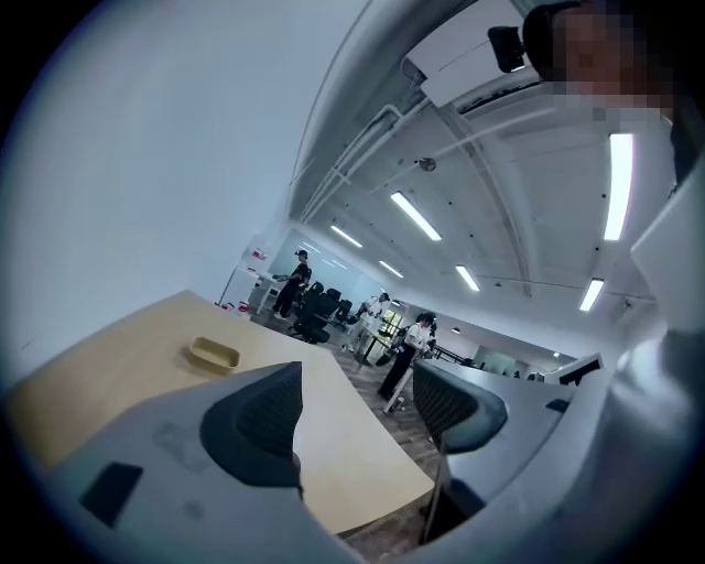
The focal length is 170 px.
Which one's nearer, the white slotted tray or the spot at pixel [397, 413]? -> not visible
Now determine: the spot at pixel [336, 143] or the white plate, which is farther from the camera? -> not in the image
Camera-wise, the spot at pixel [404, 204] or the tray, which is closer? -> tray
